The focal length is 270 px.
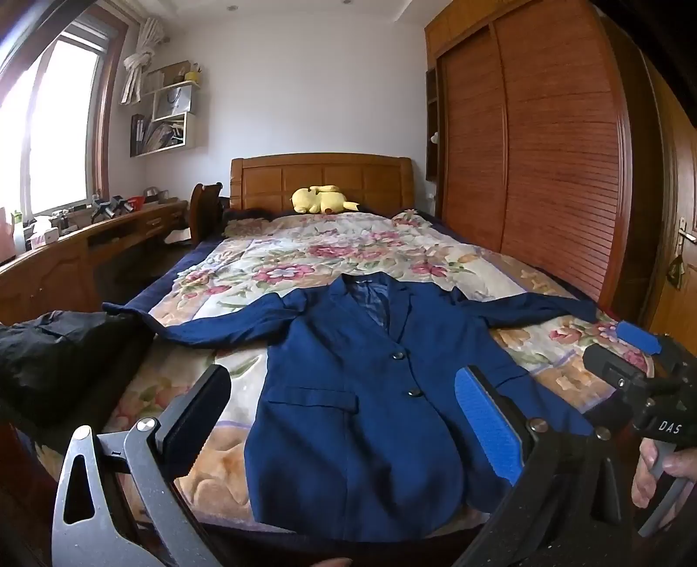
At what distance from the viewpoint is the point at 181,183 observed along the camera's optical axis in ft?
5.673

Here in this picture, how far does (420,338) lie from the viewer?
0.501 metres

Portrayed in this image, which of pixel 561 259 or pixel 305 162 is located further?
pixel 305 162

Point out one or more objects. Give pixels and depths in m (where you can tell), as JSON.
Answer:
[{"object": "long wooden table", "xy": [87, 244]}, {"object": "slatted wardrobe", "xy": [545, 153], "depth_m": 0.732}, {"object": "bed", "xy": [270, 262], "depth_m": 0.991}]

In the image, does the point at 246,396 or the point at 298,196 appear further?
the point at 298,196

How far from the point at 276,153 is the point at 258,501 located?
2091 millimetres

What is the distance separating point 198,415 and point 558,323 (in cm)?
73.6

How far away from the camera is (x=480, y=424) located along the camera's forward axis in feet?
0.277

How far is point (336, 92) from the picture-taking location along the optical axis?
1662 mm

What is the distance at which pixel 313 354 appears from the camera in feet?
1.475

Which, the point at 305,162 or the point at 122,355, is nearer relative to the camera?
the point at 122,355

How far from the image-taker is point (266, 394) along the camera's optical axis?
0.340 metres

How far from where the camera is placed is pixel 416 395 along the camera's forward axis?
0.351 m

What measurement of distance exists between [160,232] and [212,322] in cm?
133.0

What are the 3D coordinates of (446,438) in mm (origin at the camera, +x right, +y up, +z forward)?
(124, -169, 264)

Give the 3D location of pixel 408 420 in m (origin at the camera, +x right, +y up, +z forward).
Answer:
(0.085, -0.159, 0.304)

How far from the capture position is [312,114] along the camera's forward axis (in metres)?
1.719

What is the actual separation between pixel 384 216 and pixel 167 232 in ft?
5.019
